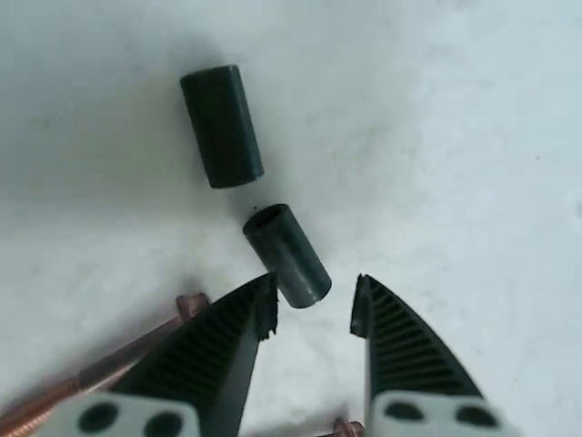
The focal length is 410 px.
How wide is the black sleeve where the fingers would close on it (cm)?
1.8 cm.
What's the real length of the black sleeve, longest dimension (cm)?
3.9 cm.
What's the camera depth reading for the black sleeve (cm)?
14.0 cm.
